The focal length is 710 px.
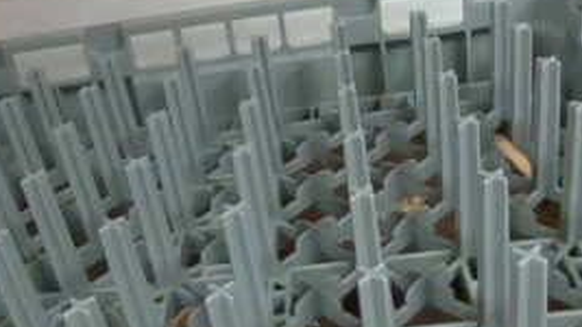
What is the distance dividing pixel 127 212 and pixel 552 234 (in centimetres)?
26.6

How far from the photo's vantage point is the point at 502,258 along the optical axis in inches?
11.88

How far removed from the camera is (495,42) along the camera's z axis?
19.95 inches

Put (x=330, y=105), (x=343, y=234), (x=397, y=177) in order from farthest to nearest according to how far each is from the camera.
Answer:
(x=330, y=105) → (x=397, y=177) → (x=343, y=234)

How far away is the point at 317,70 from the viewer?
0.535 m

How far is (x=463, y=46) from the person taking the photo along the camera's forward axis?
525 mm

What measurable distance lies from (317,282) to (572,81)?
0.225m

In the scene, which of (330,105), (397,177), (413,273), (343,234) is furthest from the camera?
(330,105)

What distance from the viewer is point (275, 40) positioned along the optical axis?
556 mm

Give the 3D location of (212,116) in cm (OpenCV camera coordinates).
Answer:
(-5.9, -3.5, 53.6)

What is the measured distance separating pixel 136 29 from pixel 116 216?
0.150 m

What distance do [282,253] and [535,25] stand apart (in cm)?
25.6

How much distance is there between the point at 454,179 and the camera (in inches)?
16.05

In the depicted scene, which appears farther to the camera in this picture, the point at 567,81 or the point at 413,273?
the point at 567,81

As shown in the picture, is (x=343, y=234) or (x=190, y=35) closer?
(x=343, y=234)

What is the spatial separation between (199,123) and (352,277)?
0.207 metres

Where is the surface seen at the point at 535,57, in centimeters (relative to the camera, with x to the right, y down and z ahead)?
(17.4, -7.5, 50.7)

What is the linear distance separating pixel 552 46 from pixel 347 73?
0.144m

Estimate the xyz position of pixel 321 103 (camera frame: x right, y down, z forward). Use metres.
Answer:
(0.023, -0.045, 0.540)

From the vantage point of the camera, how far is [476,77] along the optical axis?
0.526 m

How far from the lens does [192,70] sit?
0.523m

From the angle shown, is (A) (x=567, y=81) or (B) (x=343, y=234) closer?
(B) (x=343, y=234)

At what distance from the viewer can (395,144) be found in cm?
47.7
